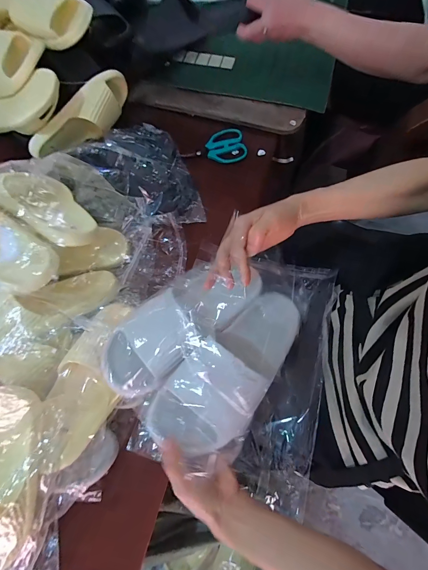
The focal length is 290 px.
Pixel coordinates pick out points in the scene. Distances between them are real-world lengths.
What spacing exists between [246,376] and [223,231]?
35.5 centimetres

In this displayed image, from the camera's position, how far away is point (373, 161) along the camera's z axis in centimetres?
75.3

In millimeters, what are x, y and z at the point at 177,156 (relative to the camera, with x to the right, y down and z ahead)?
(-73, -283, 653)

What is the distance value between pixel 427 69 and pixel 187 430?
28.32 inches

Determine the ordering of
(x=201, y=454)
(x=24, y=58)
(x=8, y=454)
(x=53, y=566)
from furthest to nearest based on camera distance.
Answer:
(x=24, y=58) → (x=53, y=566) → (x=8, y=454) → (x=201, y=454)

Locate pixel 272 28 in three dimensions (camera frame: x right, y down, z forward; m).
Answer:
(0.113, -0.468, 0.526)

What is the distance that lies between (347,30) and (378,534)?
132.3cm

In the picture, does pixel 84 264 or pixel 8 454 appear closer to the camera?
pixel 8 454

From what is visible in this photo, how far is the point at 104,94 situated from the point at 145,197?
244mm

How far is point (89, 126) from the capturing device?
640mm

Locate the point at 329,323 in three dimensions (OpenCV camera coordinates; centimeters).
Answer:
(18.7, 6.3, 44.1)

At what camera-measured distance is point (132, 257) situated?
511mm

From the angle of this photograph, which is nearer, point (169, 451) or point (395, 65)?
point (169, 451)

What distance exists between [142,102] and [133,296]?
0.503 m

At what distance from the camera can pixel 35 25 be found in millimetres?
618

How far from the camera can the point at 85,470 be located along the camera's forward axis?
45.1 cm

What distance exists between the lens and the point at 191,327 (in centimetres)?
37.7

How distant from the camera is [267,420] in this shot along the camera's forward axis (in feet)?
1.455

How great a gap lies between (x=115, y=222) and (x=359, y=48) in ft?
1.851

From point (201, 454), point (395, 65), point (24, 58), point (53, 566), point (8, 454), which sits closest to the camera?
point (201, 454)

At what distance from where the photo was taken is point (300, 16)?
19.99 inches

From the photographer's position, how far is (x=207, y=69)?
2.372 ft

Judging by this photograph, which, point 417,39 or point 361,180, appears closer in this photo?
point 361,180
